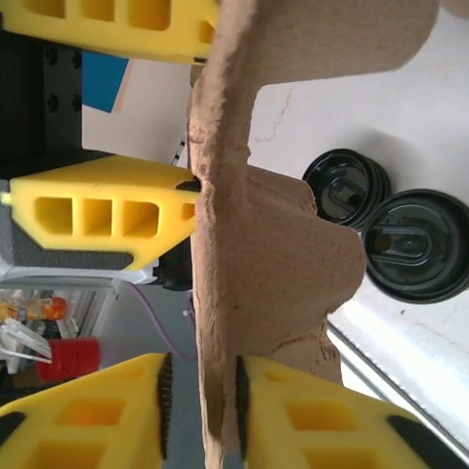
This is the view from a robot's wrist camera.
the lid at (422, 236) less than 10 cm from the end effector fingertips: No
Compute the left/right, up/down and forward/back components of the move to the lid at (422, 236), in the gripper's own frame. Right 16.2 cm, down 5.6 cm and forward 18.4 cm
